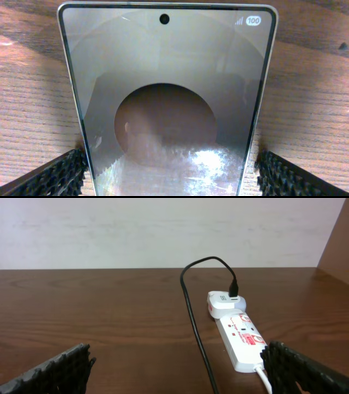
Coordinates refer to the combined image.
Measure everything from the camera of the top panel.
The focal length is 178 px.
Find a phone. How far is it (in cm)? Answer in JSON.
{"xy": [163, 82], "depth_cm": 7.6}
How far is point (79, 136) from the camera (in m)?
0.091
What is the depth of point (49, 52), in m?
0.075
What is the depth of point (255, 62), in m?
0.073
